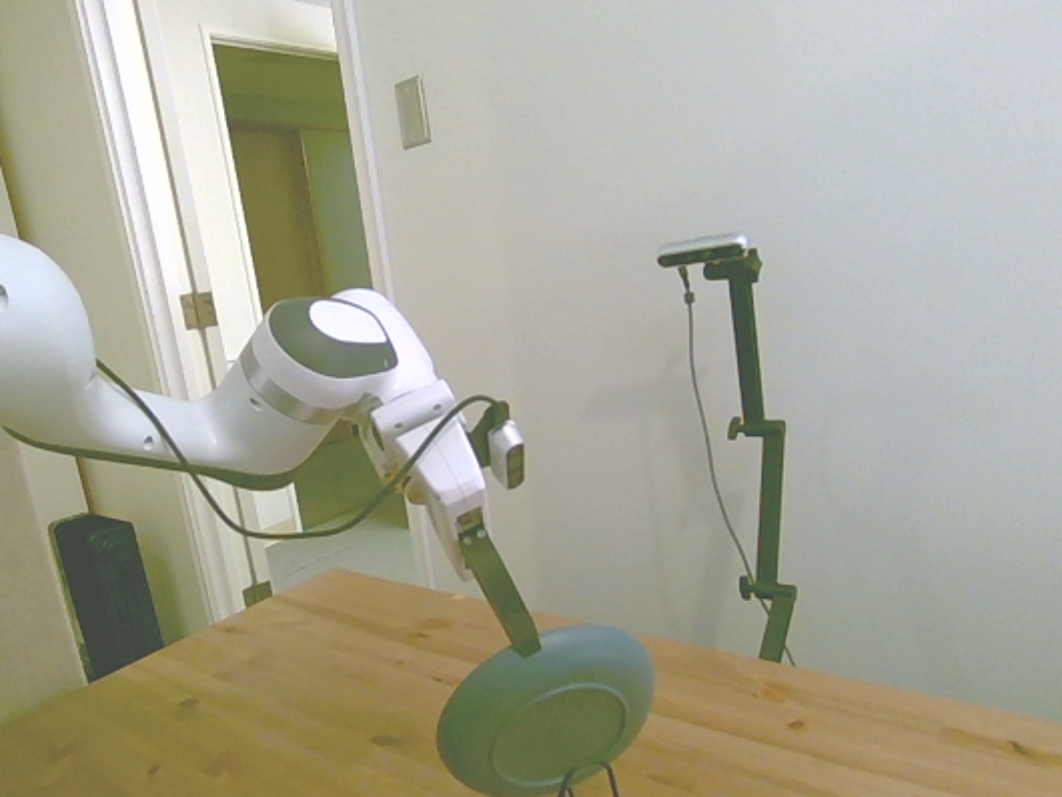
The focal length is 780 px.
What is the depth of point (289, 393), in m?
0.596
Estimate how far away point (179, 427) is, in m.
0.614
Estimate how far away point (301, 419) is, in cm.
61.4
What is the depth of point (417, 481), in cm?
63.8
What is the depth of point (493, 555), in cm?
60.2
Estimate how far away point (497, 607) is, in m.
0.592
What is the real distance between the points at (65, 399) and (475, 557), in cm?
30.4
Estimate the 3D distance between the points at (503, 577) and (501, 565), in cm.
0.9
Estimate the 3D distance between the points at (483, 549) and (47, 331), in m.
0.330
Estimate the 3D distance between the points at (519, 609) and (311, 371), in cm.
23.7
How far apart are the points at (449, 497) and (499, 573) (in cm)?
8.9
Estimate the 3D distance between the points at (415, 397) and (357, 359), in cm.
5.7
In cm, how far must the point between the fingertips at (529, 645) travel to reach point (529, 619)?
2.0
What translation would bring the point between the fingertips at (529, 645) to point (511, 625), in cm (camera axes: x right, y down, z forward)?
-1.4, -1.6, -0.3
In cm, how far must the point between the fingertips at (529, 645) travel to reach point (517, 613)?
2.6
